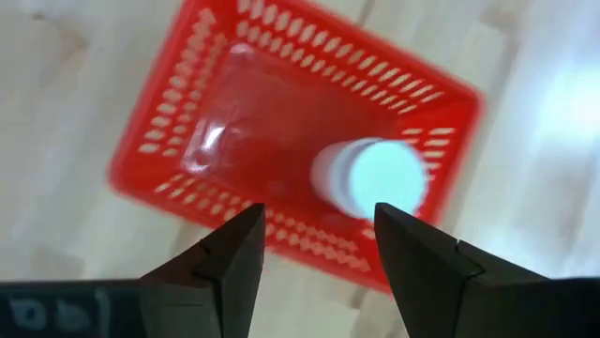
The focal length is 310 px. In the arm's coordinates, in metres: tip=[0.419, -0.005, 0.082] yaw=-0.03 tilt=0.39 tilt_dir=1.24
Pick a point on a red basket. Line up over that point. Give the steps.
Red basket: at (276, 84)
Going straight down, the gripper lands at: (297, 199)
Offset right in the picture ≈ -0.014 m
Offset up in the picture ≈ 0.072 m
Picture right, in the arm's axes = (cos(yaw), sin(yaw)) = (cos(-0.03), sin(-0.03)) = (1.000, -0.030)
Picture up, in the arm's axes = (-sin(yaw), cos(yaw)) = (0.030, 1.000)
Move = offset right × picture right + offset up × picture up = -0.014 × (1.000, -0.030) + 0.072 × (0.030, 1.000) = (-0.012, 0.072) m
New position = tip + move = (0.419, -0.005) + (-0.012, 0.072) = (0.407, 0.067) m
Length of the move = √((-0.012)² + 0.072²) = 0.073 m
Lined up before the move (within 0.02 m)? 0.073 ≥ 0.02, so no
